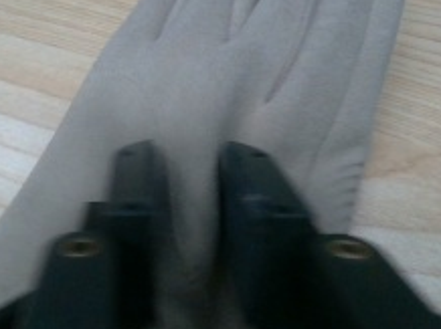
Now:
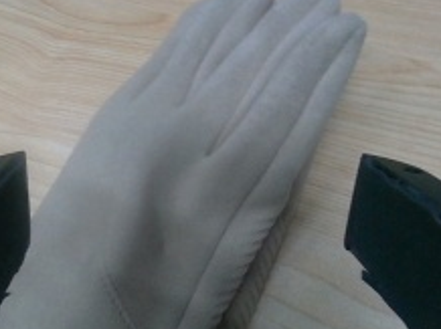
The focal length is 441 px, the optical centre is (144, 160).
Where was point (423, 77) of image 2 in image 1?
out of view
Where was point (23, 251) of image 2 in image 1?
on the gripper
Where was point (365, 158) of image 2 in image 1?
on the gripper
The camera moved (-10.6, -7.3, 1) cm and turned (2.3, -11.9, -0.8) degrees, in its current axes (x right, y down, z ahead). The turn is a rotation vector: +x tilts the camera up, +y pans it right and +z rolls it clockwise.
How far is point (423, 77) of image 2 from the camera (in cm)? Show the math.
In image 1: out of view, so can't triangulate
Depth ~ 18.9 cm
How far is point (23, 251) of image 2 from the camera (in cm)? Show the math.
In image 1: it moves with the camera, so can't triangulate
Depth ~ 9.6 cm
